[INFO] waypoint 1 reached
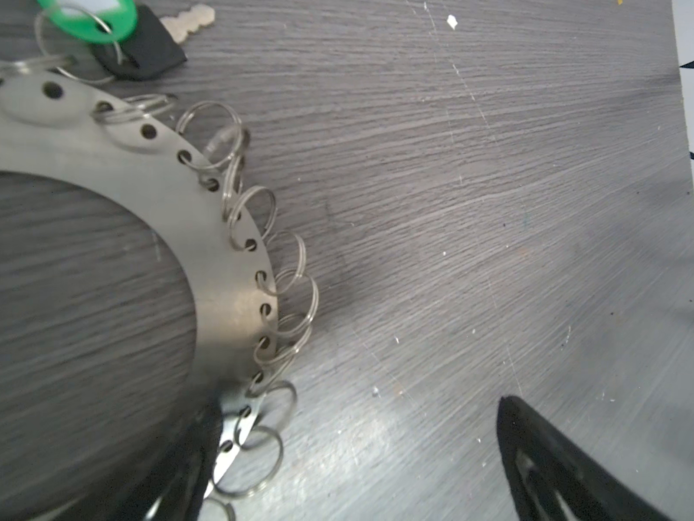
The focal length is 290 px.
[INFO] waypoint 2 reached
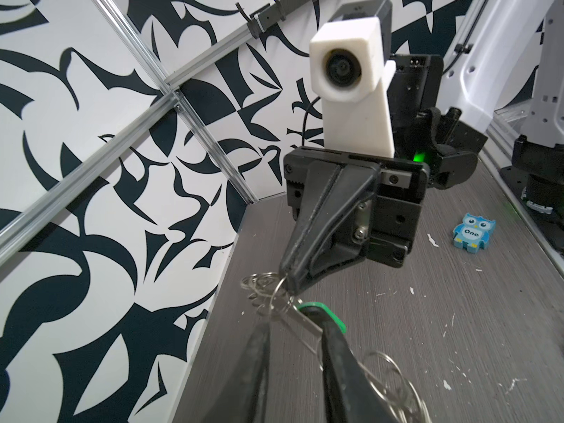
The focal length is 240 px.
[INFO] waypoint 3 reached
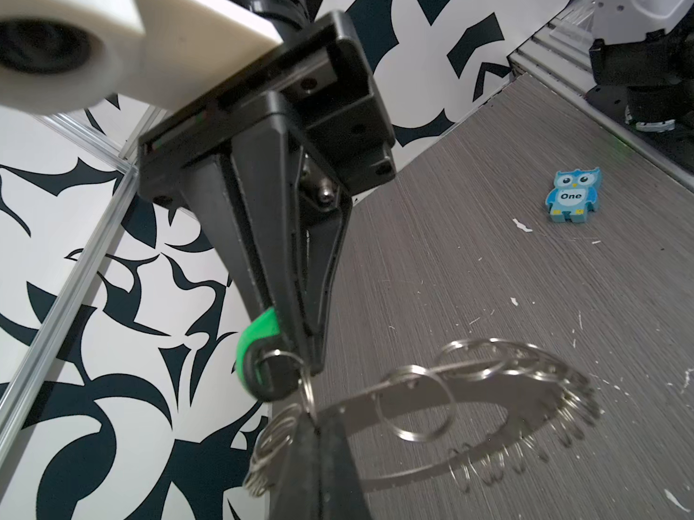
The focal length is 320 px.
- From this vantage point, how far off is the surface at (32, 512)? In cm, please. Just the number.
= 35.4
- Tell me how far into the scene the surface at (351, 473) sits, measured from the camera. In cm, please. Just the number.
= 7.1
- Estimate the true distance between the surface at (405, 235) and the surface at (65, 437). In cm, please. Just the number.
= 61.2
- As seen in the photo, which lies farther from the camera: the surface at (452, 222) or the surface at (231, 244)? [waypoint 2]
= surface at (231, 244)
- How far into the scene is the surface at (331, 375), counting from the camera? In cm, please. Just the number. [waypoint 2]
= 7.5
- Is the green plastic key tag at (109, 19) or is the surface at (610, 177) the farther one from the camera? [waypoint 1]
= surface at (610, 177)
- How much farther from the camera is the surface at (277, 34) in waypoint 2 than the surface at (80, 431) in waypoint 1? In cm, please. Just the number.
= 48.7
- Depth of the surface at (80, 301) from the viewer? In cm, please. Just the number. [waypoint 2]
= 45.7
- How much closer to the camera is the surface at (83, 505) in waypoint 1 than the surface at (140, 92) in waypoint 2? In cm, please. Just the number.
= 58.0
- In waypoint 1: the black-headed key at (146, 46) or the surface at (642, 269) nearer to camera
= black-headed key at (146, 46)
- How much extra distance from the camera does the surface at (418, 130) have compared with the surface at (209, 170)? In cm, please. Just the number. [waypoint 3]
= 64.0
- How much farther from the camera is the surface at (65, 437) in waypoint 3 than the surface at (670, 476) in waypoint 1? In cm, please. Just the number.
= 10.8
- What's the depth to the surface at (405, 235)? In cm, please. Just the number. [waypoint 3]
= 63.0
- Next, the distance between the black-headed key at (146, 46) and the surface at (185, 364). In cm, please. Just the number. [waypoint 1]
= 9.7
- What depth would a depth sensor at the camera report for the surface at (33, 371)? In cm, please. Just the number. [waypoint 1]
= 8.4
